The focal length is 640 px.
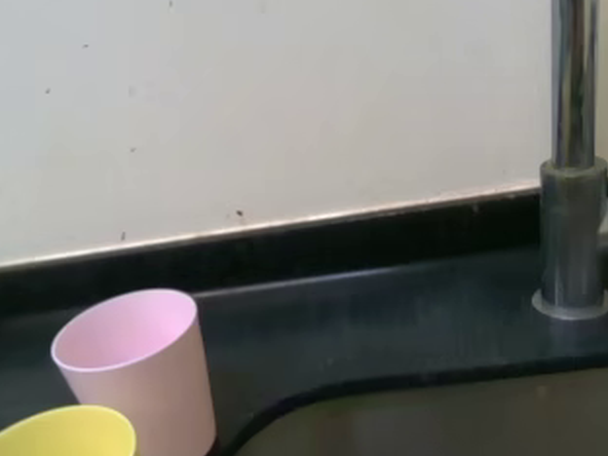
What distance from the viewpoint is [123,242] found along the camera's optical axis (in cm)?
52.9

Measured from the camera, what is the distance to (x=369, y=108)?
48.4cm

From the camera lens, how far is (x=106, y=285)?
1.728ft

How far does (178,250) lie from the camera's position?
0.514 metres

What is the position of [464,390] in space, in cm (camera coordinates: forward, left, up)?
(38.0, -9.6, -9.8)

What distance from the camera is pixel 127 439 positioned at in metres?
0.249

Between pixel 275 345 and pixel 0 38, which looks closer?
pixel 275 345

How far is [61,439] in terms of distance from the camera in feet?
0.876

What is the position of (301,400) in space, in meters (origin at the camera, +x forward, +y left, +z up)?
(0.378, 0.002, -0.104)

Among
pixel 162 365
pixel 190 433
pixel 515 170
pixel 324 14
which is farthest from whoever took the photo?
pixel 515 170

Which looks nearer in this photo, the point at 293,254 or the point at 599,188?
the point at 599,188

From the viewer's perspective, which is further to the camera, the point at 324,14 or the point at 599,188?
the point at 324,14

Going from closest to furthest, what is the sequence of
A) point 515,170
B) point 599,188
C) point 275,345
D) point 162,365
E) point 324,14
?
point 162,365 < point 599,188 < point 275,345 < point 324,14 < point 515,170

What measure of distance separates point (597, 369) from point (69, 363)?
0.297 metres

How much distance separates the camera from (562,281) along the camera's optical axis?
1.331 feet

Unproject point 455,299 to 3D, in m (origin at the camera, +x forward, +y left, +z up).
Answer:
(0.451, -0.106, -0.051)

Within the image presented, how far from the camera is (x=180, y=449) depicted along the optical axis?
32.6 centimetres

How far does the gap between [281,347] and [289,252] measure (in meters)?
0.100

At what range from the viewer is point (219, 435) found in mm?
357

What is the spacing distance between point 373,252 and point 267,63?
0.536 feet

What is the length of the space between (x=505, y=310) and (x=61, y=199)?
13.92 inches

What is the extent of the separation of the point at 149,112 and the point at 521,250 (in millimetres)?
304

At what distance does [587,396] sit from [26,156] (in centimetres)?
44.0
